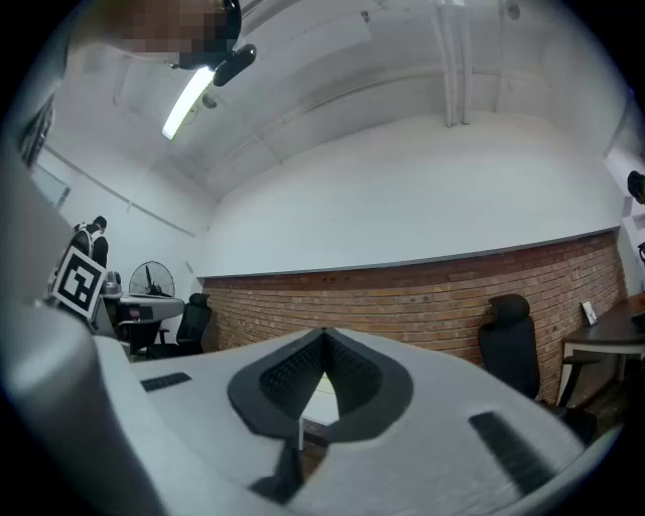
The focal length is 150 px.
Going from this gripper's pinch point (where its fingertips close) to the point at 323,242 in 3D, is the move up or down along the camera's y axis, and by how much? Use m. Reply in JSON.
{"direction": "up", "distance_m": 0.136}

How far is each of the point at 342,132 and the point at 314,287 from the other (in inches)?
71.33

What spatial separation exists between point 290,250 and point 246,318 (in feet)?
2.98

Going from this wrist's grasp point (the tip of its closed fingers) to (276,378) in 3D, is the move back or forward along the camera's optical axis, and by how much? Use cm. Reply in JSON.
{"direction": "back", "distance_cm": 5.1}

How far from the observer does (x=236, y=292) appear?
65.07 inches

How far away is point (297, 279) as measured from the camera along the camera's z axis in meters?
1.31

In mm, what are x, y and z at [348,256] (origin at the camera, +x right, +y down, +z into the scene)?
(158, 24, 1025)

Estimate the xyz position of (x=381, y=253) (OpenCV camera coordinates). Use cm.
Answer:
(35.8, 0.3, 92.8)

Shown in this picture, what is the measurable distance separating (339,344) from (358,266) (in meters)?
0.93

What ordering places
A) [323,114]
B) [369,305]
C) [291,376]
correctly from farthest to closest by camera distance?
[323,114] → [369,305] → [291,376]

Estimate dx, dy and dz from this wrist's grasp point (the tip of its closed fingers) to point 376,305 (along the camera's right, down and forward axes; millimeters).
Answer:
(350, 300, 846)

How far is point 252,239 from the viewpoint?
1.62 metres

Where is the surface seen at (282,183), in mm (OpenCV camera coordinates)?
(-528, -863, 1760)

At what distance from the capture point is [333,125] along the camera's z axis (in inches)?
58.64

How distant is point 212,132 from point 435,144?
2.75m

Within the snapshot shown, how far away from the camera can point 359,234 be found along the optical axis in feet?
3.43

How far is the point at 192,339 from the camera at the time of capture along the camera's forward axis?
1218 mm

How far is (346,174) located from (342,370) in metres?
1.49

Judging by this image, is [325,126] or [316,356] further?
[325,126]

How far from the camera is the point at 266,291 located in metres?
1.43

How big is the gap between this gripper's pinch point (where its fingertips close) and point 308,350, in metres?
0.03

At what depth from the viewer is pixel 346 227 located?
43.95 inches

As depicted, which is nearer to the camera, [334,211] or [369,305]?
[369,305]

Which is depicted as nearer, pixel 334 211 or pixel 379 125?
pixel 334 211

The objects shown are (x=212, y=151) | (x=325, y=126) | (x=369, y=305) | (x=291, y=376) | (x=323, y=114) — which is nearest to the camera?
(x=291, y=376)

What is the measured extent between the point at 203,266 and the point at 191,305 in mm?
827

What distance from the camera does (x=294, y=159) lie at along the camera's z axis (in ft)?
6.13
